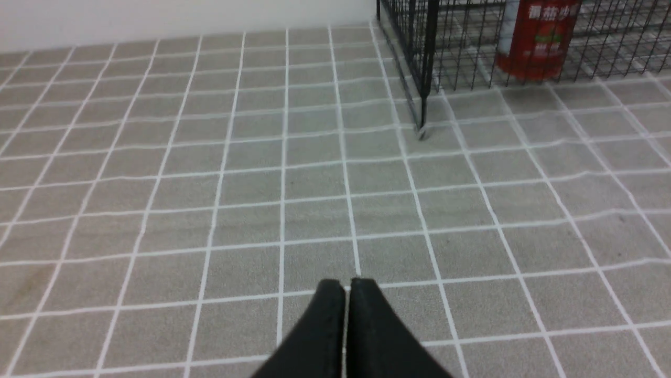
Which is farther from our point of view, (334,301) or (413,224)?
(413,224)

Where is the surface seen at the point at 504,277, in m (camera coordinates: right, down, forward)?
(0.100, 0.050, 0.286)

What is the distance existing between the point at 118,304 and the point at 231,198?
0.336 feet

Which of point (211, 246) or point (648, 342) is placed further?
point (211, 246)

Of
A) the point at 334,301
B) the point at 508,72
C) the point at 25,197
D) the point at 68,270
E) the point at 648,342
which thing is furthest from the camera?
the point at 508,72

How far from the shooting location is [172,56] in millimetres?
503

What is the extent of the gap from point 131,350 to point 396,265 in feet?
0.517

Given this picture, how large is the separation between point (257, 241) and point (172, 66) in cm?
26.6

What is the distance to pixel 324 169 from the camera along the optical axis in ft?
1.192

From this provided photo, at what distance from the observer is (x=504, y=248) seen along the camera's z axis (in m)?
0.302

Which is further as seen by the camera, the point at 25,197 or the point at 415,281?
the point at 25,197

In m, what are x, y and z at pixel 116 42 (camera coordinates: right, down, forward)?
(-0.245, -0.169, 0.528)

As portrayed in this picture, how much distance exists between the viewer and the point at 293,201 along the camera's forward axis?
0.338m

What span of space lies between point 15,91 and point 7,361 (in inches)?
12.16

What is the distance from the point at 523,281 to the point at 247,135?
242mm

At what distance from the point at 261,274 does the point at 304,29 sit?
346mm

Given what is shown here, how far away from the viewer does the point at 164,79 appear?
1.536 ft

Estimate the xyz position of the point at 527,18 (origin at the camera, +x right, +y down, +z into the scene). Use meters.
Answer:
(0.152, -0.142, 0.383)

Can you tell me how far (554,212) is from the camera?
324mm

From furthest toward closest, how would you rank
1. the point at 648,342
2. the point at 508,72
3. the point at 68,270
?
the point at 508,72
the point at 68,270
the point at 648,342

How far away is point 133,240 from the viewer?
1.035 feet

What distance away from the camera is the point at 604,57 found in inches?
18.64

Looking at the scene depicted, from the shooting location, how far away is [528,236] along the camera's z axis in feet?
1.013
